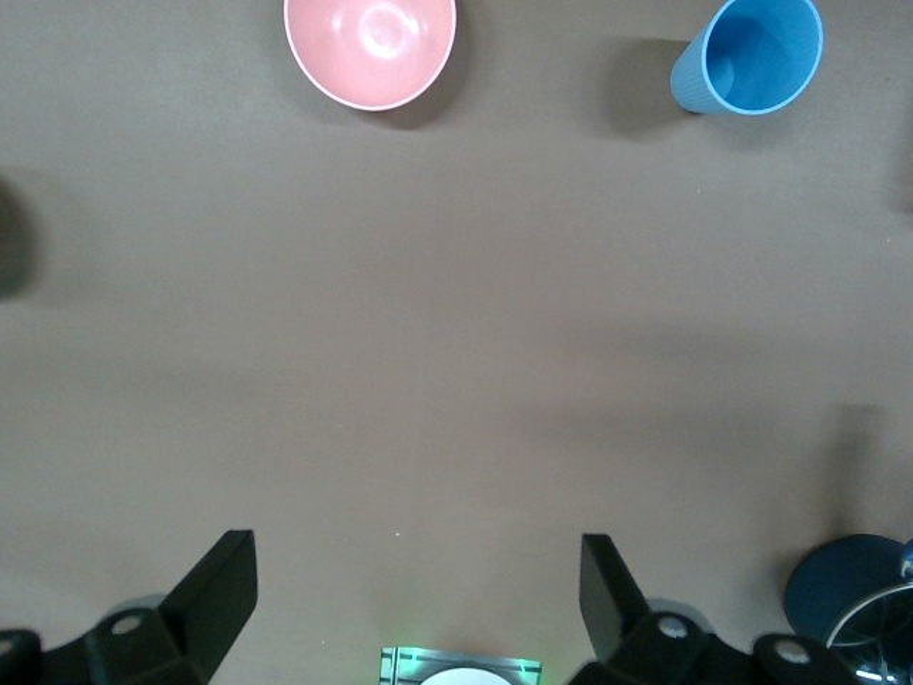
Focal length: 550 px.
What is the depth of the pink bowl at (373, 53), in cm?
43.9
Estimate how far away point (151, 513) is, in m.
0.62
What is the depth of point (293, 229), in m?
0.53
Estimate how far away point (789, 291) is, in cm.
53.2
